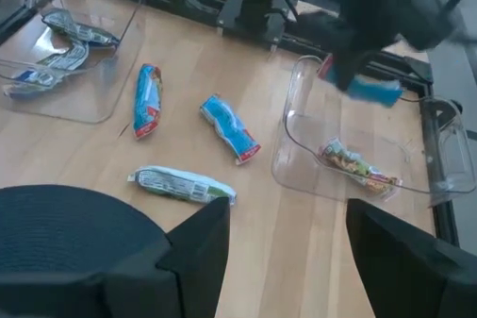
- State the lateral offset of the red-and-green bar at pixel (359, 165) with respect to the gripper tips. Give it in cm. Number only. Positive means right.
= +14.3
- What's the range from the camera to the red-and-green bar at pixel (359, 165) in cm? Number only.
= 46.8
